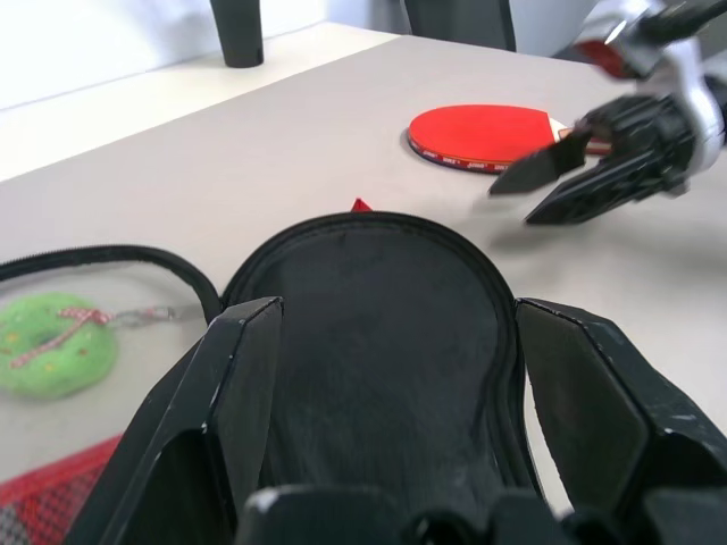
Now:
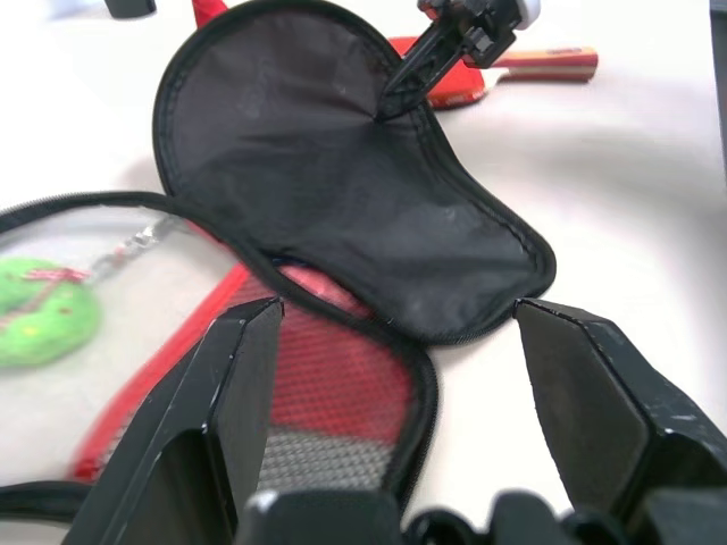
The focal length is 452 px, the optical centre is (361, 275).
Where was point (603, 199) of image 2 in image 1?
[640, 255]
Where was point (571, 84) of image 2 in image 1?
hidden
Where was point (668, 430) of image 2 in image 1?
on the gripper
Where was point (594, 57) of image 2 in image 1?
hidden
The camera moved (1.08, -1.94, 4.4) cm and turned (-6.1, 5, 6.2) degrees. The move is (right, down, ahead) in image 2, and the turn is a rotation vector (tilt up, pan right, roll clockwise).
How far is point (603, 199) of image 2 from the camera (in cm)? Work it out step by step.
Same point in image 1: (640, 255)
Lens distortion: small
Corrected for the turn = (640, 255) rotated by (6.1, -5, -6.2) degrees = (585, 181)
Shift in x = 585 − 603 = -18 px
Pixels from centre = 585 − 361 = 224 px
Depth = (focal length × move right − pixels from centre × move ahead) ÷ shift = (452 × 1.08 − 224 × 4.4) ÷ (-18) = (488.16 − 985.6) ÷ (-18) = -497.44 ÷ (-18) = 27.6 cm
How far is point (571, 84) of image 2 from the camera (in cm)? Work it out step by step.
Same point in image 1: hidden, so can't triangulate
Depth ≈ 39.7 cm
